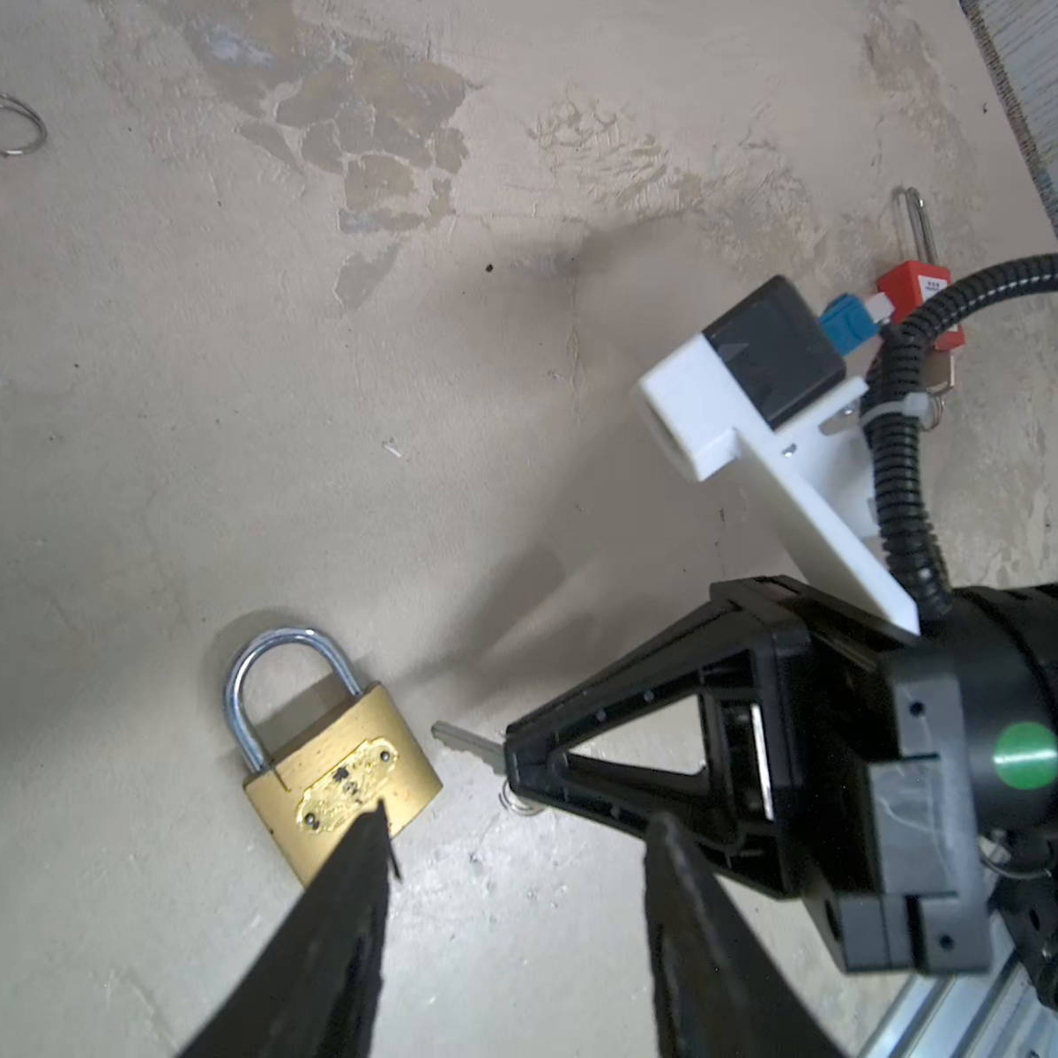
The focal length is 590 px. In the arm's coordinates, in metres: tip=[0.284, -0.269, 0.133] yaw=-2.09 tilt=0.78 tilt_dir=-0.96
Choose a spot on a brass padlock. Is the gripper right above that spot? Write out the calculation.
Brass padlock: pixel (347, 778)
Where the gripper would land: (384, 758)
Gap right in the picture ≈ -0.011 m
Gap up in the picture ≈ -0.005 m
Picture right, in the arm's axes = (cos(yaw), sin(yaw)) = (cos(-2.09), sin(-2.09)) = (-0.496, -0.868)
Picture up, in the arm's axes = (-sin(yaw), cos(yaw)) = (0.868, -0.496)
Move = gap right · picture right + gap up · picture up = -0.011 · (-0.496, -0.868) + (-0.005) · (0.868, -0.496) = (0.001, 0.012) m
Target = tip + move = (0.284, -0.269) + (0.001, 0.012) = (0.285, -0.257) m
Distance to move = √(0.001² + 0.012²) = 0.012 m
Lined up (within 0.02 m)? 0.012 < 0.02, so yes
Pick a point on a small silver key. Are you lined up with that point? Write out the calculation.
Small silver key: pixel (461, 737)
Where the gripper would land: (384, 758)
Gap right in the picture ≈ 0.028 m
Gap up in the picture ≈ 0.003 m
Picture right, in the arm's axes = (cos(yaw), sin(yaw)) = (cos(-2.09), sin(-2.09)) = (-0.496, -0.868)
Picture up, in the arm's axes = (-sin(yaw), cos(yaw)) = (0.868, -0.496)
Move = gap right · picture right + gap up · picture up = 0.028 · (-0.496, -0.868) + 0.003 · (0.868, -0.496) = (-0.011, -0.026) m
Target = tip + move = (0.284, -0.269) + (-0.011, -0.026) = (0.273, -0.295) m
Distance to move = √((-0.011)² + (-0.026)²) = 0.028 m
Lined up (within 0.02 m)? 0.028 ≥ 0.02, so no
